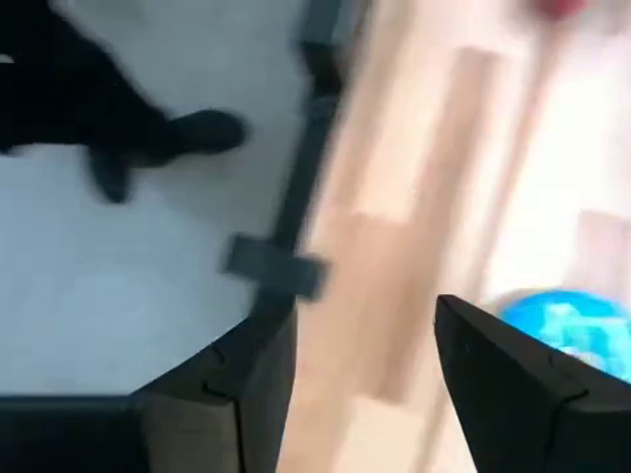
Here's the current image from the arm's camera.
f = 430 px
**Which one is more in the foreground, the spot at (x=500, y=427) or the spot at (x=318, y=406)?**
the spot at (x=500, y=427)

**How far back from the lens is the spot at (x=289, y=250)?**
251 millimetres

**Depth to the spot at (x=267, y=255), please.**
248 millimetres

**Estimate how far from the lens the spot at (x=337, y=86) is.**
243 millimetres

**the camera and the spot at (x=469, y=238) more than 200 millimetres apart? Reply YES or NO.**
YES

**I'd like the distance from the camera to the spot at (x=576, y=195).**
234 millimetres

